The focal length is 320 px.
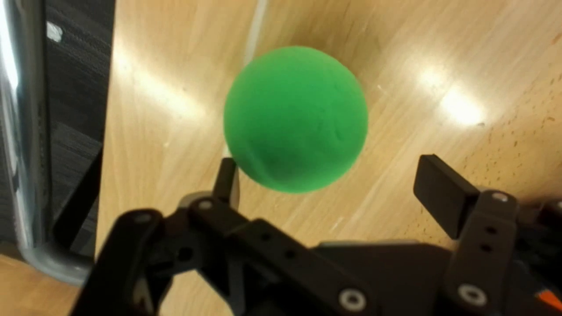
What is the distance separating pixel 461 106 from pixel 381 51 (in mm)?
59

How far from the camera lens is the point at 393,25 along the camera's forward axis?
0.146m

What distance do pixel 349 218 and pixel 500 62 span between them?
126 millimetres

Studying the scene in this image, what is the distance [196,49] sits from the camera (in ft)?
0.484

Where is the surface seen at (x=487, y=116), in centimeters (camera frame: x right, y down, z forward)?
(11.5, -2.4, 18.0)

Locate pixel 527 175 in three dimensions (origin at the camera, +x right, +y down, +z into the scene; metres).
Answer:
(0.160, 0.011, 0.210)

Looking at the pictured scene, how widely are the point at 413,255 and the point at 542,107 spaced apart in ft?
0.496

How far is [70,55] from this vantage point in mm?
977

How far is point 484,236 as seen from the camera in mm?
86

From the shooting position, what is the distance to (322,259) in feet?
0.257

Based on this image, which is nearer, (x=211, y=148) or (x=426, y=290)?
(x=426, y=290)

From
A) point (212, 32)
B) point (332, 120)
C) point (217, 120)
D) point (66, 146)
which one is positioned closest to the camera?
point (332, 120)

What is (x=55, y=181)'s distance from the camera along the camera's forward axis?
126.8 centimetres

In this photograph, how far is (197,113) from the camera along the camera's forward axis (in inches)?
6.59

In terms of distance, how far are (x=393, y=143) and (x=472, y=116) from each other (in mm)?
44

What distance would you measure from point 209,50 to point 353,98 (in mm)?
70

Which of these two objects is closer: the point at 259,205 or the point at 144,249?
the point at 144,249

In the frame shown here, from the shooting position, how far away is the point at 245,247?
85 millimetres

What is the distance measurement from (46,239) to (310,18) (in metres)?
0.277

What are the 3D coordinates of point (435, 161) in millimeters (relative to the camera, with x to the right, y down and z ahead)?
(69, 1, 144)

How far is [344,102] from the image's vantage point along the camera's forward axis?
0.123 meters

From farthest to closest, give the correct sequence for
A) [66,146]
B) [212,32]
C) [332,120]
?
[66,146] → [212,32] → [332,120]

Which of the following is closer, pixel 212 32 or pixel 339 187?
pixel 212 32
